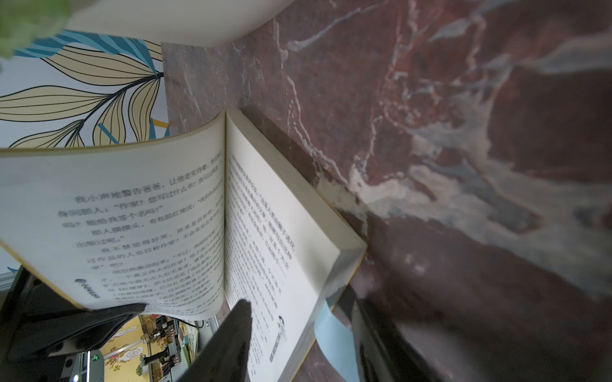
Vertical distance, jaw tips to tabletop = 2.3 centimetres
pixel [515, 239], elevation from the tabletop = 0.0 centimetres
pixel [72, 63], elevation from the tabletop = 15.3 centimetres
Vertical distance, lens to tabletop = 7.0 centimetres
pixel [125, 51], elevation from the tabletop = 6.1 centimetres
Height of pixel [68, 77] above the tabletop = 16.7 centimetres
